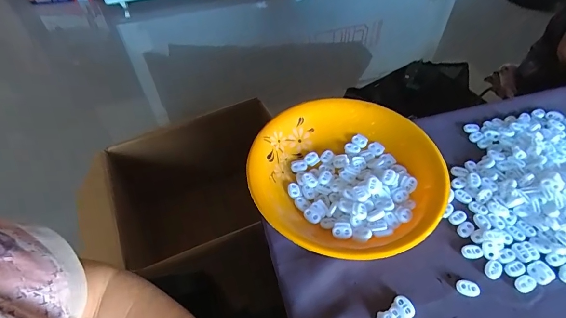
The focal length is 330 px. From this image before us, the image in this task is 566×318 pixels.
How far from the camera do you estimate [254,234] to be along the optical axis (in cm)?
65.3

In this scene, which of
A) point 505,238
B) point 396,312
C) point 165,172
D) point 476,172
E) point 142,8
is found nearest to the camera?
point 396,312

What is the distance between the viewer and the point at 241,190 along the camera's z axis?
4.218ft

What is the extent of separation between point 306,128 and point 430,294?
0.267m

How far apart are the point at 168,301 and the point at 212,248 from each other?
0.343 metres

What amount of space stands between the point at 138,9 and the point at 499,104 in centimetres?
223.4

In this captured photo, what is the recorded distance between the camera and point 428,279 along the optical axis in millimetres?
368

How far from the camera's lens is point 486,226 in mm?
403

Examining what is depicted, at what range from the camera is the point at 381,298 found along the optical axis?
1.156 ft

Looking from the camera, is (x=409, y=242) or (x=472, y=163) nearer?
(x=409, y=242)

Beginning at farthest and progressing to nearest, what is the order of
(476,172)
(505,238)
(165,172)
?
1. (165,172)
2. (476,172)
3. (505,238)

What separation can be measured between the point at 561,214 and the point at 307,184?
0.998 feet

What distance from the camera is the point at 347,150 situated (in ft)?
1.552

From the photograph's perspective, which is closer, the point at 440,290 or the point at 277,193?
the point at 440,290

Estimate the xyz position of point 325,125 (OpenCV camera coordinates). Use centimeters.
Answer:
(6.4, -5.1, 50.4)

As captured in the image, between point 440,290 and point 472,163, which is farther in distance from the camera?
point 472,163

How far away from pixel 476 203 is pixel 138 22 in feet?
7.803

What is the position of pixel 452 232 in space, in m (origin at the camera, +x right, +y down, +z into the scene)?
(0.206, 0.090, 0.403)

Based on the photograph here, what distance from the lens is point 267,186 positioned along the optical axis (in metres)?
0.423

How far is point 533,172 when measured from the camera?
0.441 m

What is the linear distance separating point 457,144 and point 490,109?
0.086m

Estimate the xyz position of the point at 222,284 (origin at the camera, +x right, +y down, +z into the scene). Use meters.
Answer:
(-0.117, 0.246, 0.649)

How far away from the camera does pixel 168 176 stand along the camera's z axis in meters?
1.142
